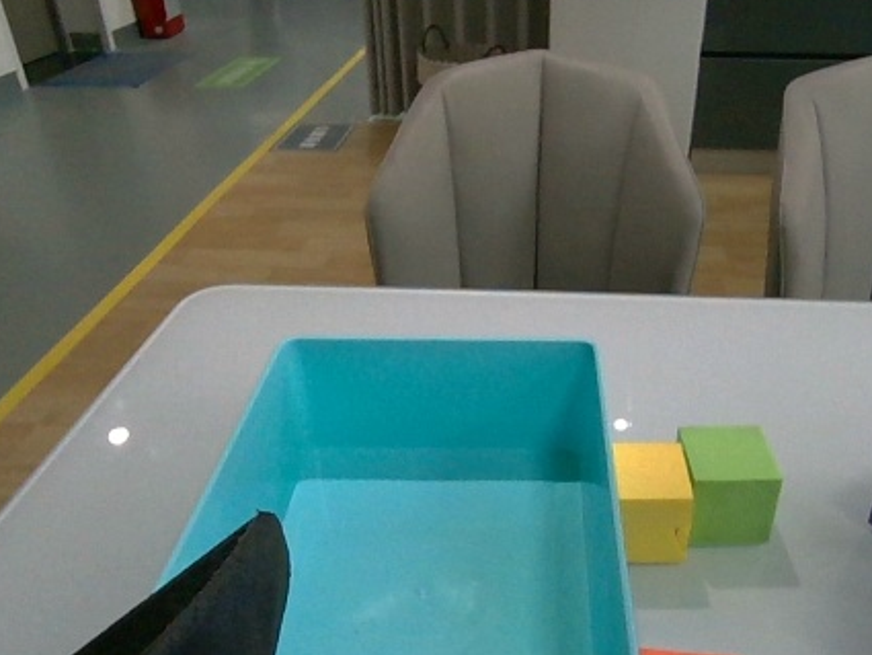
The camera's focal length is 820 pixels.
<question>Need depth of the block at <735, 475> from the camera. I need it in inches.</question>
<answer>About 21.4 in from the camera.</answer>
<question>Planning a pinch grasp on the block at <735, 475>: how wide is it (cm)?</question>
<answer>Somewhere near 5.9 cm.</answer>
